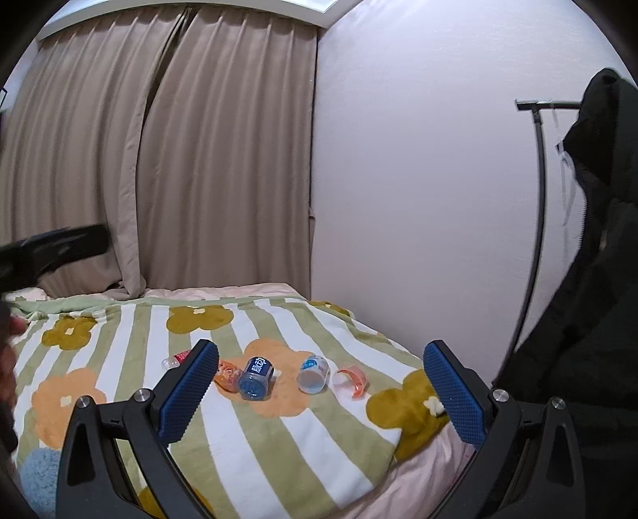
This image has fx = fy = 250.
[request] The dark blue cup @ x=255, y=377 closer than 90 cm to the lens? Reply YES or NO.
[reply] YES
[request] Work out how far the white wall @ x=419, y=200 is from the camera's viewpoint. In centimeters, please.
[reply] 71.5 cm
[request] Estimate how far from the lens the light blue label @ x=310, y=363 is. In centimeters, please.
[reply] 49.3 cm
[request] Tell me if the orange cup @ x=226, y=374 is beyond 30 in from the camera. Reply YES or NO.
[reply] NO
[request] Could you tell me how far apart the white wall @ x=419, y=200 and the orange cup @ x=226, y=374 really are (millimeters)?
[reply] 720 mm
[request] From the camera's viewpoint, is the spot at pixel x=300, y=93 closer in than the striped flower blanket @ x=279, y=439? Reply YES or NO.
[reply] NO
